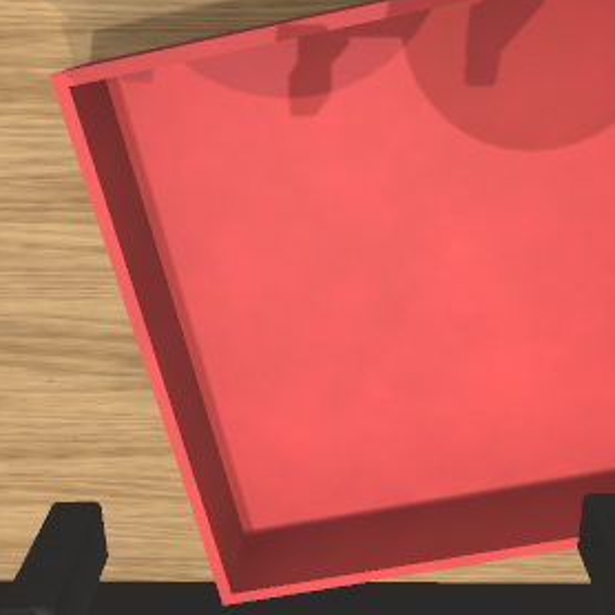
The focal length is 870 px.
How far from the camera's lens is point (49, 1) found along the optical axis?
0.324 metres

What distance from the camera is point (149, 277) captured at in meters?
0.335

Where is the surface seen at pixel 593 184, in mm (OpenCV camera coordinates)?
(111, -48, 330)

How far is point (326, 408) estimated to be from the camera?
0.373 metres

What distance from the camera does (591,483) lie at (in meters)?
0.372

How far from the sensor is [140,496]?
0.398 metres

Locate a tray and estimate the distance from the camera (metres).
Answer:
[425, 266], 0.347 metres

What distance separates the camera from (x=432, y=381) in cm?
36.5

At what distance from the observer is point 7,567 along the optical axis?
41.7 cm

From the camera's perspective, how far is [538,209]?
0.335m
